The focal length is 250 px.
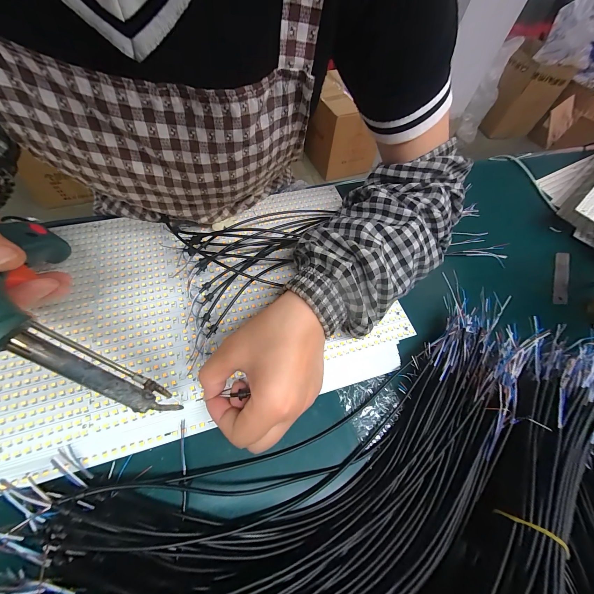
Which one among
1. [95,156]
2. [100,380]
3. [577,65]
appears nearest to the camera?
[100,380]

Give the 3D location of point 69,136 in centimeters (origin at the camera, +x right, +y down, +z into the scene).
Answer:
(-16.4, -11.6, 17.9)

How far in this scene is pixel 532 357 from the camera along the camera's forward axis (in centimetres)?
22.2

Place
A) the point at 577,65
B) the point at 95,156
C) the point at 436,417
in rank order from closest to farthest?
the point at 95,156
the point at 436,417
the point at 577,65

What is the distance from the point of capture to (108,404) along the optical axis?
8.15 inches

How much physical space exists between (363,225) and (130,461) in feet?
0.899

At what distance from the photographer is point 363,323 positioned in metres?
0.207

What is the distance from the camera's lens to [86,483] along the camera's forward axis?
0.620ft

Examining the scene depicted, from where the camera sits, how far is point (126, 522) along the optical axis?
0.183 metres

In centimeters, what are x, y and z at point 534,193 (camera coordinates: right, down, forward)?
(38.7, -16.9, 40.8)

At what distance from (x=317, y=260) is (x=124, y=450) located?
224 mm

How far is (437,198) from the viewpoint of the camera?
23.8 cm

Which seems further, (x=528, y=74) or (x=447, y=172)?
(x=528, y=74)

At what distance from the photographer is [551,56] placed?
4.850ft

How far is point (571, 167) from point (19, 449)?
0.827 meters

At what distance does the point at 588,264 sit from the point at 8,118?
24.25 inches

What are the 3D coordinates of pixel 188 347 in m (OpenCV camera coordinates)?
(-0.102, 0.048, 0.235)

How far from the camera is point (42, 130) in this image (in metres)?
0.178

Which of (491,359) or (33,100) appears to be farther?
(491,359)

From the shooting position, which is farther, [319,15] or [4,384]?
[4,384]

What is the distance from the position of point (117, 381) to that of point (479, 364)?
297mm

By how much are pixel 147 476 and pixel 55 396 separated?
10.1 centimetres

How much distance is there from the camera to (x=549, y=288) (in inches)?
12.95
